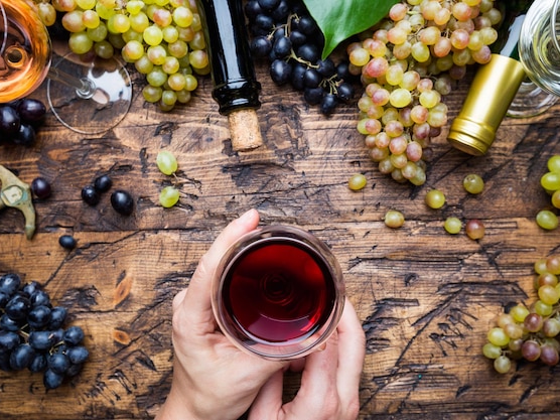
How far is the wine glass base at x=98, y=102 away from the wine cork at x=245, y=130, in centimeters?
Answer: About 12.9 cm.
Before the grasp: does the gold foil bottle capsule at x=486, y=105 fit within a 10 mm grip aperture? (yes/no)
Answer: No.
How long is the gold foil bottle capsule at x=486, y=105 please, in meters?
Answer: It's 0.072 m long.
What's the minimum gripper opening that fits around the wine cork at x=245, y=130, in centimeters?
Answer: I'd say 2.1 cm.
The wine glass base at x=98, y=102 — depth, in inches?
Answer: Estimated at 27.4 in.
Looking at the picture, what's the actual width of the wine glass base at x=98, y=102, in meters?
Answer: Around 0.063 m, I'd say.
